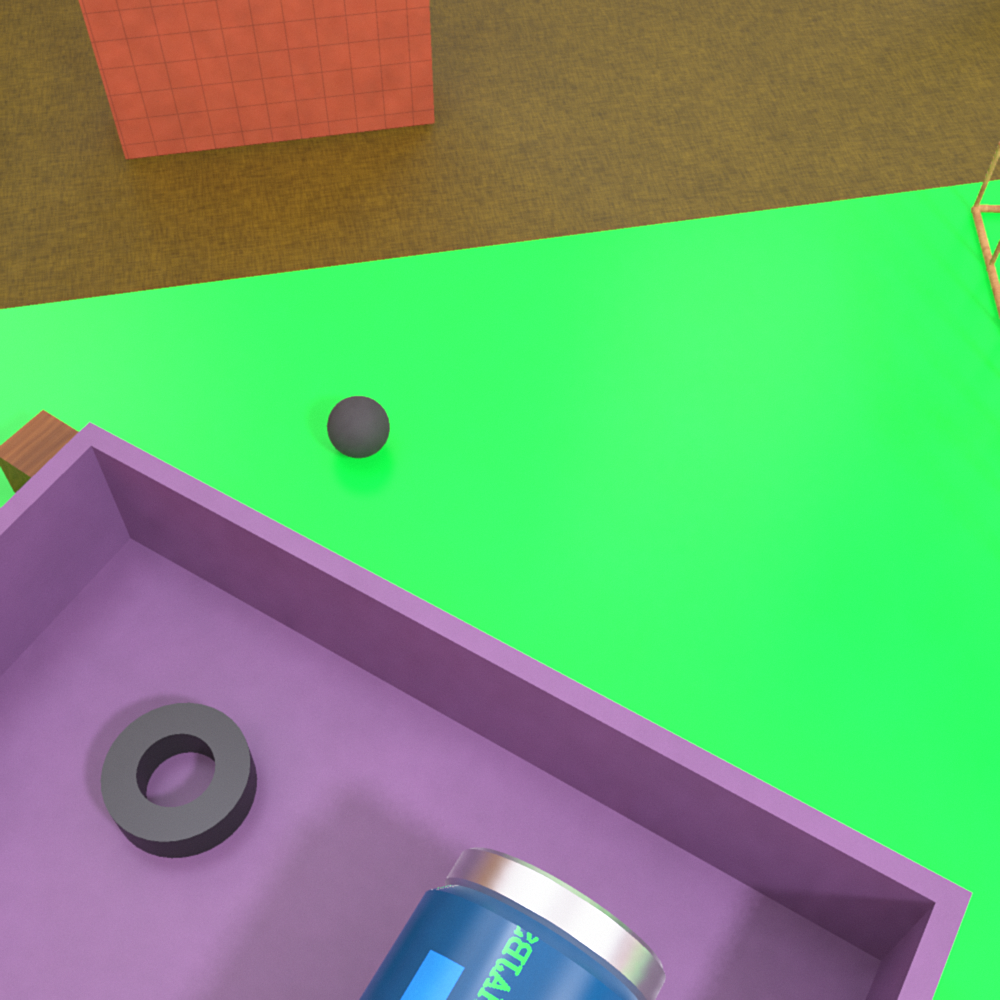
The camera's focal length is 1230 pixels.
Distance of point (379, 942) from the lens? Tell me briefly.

Roughly 19.0 in from the viewpoint.

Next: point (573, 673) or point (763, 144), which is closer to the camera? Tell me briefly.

Closer: point (573, 673)

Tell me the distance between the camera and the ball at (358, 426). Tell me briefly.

23.7 in, roughly.

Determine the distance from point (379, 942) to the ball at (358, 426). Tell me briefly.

Somewhere around 9.5 in.

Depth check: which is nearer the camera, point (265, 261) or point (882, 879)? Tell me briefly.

Closer: point (882, 879)

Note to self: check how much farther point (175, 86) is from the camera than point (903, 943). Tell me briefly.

Around 59.4 in deeper.

